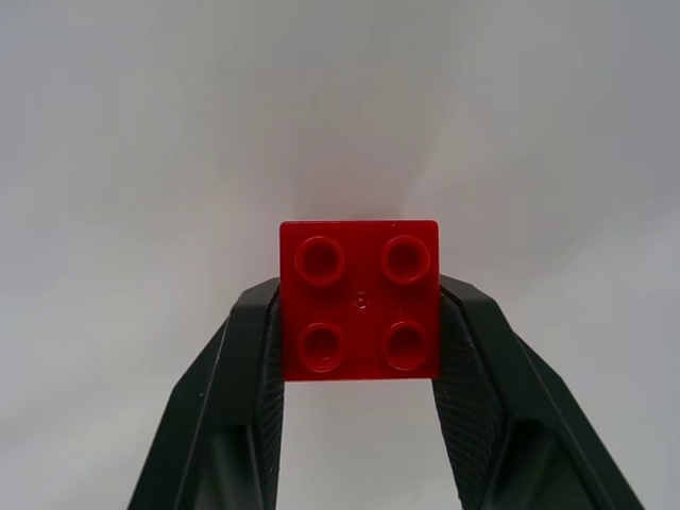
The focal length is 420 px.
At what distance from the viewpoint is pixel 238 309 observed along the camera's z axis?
0.075 m

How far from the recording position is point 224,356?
0.066 metres

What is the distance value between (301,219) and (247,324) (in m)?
0.056

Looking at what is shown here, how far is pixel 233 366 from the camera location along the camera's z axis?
0.065m

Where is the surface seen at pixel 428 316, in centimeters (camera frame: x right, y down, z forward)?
(1.8, 1.2, 8.2)

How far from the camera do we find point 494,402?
0.060 m

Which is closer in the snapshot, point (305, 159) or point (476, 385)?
point (476, 385)

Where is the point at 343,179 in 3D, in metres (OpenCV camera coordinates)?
(0.003, -0.021, 0.122)

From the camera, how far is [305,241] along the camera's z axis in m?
0.080

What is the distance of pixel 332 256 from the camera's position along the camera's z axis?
0.266 ft

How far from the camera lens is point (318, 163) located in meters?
0.121

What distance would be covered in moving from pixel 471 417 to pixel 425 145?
7.8cm

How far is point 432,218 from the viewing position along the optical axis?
122 millimetres

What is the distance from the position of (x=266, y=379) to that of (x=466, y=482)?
0.039 meters

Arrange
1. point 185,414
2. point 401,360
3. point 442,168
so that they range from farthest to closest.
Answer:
point 442,168 > point 401,360 > point 185,414

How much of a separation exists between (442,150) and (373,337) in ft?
0.212

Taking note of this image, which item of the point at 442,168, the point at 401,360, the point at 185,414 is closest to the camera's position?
the point at 185,414

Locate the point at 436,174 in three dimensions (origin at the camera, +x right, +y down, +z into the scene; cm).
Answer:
(3.0, -2.3, 12.1)

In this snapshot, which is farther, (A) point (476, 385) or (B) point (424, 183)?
(B) point (424, 183)

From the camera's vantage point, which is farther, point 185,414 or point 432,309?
point 432,309

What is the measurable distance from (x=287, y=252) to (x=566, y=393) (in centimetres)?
5.3

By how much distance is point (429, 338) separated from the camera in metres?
0.082

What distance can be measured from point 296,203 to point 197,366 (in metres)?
0.066
